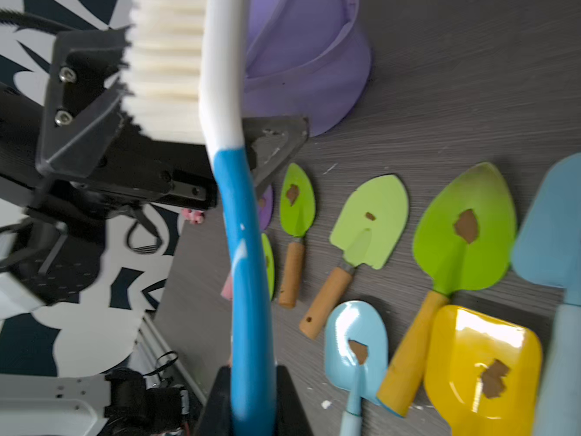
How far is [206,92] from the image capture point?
3.03 inches

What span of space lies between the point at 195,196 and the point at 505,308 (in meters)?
0.25

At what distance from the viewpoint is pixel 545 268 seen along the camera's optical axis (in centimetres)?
23.5

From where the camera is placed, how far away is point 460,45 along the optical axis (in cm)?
33.1

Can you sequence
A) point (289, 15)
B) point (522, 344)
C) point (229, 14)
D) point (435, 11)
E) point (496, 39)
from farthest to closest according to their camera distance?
point (435, 11) > point (496, 39) > point (289, 15) > point (522, 344) > point (229, 14)

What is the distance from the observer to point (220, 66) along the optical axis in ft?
0.25

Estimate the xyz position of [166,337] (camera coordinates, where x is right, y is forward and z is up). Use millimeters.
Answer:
(-286, 641, -253)

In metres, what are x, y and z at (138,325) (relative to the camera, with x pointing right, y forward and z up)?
(-0.399, 0.725, -0.262)

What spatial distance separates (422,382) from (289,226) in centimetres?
23.8

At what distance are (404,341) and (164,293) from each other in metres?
0.60

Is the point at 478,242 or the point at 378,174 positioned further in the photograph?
the point at 378,174

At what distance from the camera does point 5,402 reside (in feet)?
1.00

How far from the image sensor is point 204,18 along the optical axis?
8.2 centimetres

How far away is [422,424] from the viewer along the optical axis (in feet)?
0.87

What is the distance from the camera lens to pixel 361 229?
0.35 m

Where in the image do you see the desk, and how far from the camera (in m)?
(509, 63), 0.294 m

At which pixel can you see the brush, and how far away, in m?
[238,243], 0.072 m

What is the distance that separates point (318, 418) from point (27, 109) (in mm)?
380

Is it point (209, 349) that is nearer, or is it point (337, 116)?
point (337, 116)
